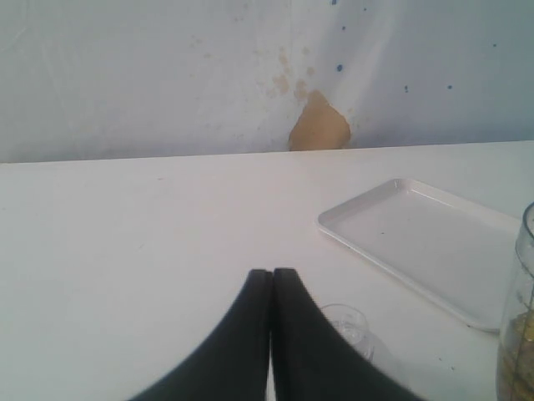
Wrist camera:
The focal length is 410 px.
fingertips—the white tray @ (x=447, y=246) distance?
15.2 in

